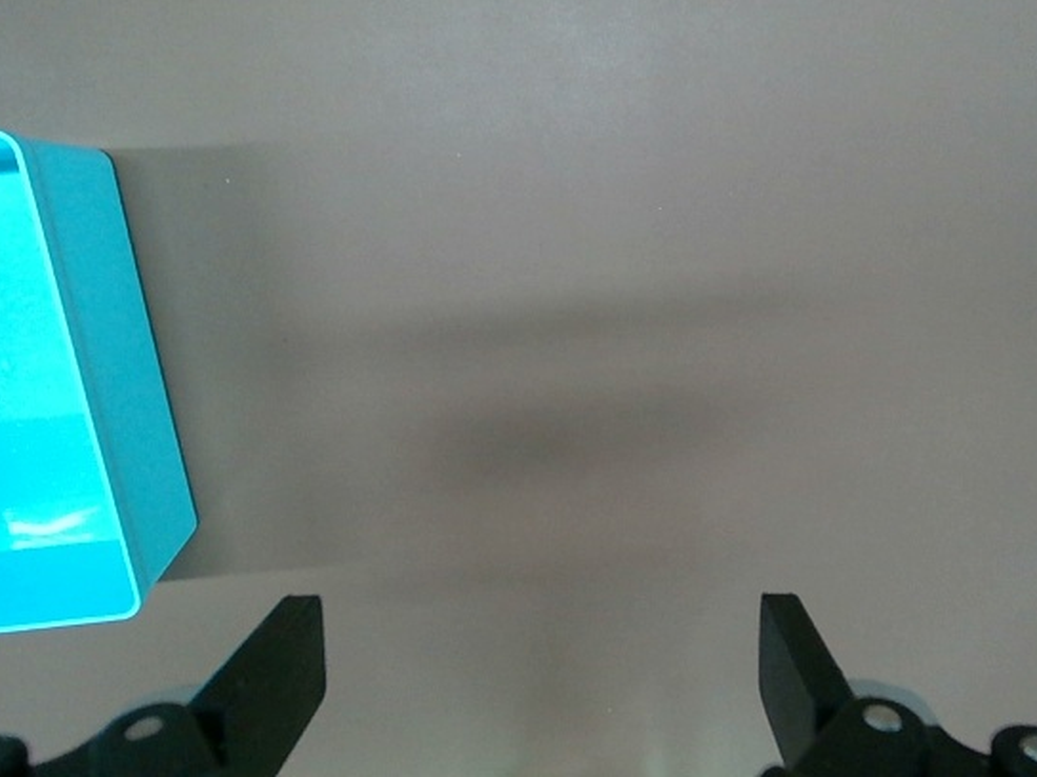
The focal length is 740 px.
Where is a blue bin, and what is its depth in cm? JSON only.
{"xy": [82, 496], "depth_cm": 57.7}
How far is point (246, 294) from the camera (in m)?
0.548
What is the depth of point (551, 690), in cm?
63.6
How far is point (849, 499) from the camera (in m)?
0.601
